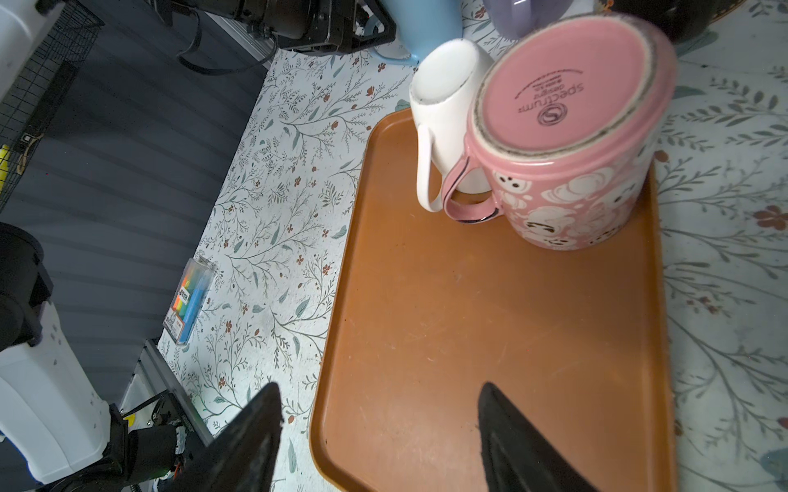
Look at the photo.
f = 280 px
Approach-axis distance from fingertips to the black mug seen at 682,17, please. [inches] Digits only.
5.0
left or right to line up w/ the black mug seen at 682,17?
right
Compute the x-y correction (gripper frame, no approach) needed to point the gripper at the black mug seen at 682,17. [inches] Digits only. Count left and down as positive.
-6.8, -4.8
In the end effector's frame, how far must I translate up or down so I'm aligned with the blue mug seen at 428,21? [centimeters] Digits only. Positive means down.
-15.0
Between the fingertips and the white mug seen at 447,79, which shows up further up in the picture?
The white mug seen at 447,79
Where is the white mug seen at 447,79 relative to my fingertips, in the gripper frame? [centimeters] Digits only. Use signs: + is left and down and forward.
-5.0, -9.4, 15.8
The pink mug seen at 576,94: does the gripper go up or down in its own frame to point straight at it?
up
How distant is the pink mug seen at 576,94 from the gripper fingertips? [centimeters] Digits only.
14.9
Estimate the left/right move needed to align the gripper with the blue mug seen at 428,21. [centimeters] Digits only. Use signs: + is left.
-5.7
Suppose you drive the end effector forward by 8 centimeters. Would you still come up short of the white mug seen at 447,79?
Yes
